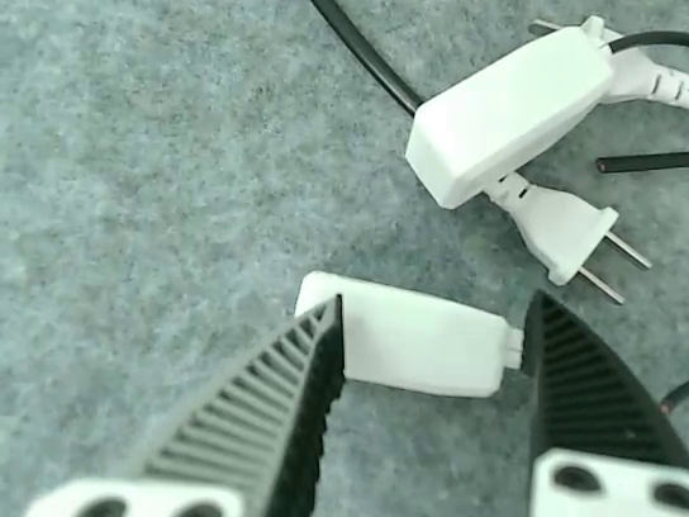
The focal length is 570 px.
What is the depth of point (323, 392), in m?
0.10
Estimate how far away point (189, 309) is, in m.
0.15
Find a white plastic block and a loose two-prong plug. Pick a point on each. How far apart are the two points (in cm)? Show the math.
White plastic block: at (412, 352), depth: about 13.0 cm
Loose two-prong plug: at (566, 236), depth: about 15.5 cm
Gap in the image plane: about 4.9 cm
Depth gap = 15.5 - 13.0 = 2.5 cm
Straight-line distance = sqrt(gap in the image plane^2 + depth gap^2) = sqrt(4.9^2 + 2.5^2) = 5.5 cm
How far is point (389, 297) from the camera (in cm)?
13.0
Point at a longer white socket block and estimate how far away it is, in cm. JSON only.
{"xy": [507, 118], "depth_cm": 13.5}
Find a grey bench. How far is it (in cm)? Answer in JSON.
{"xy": [153, 137], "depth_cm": 15.5}
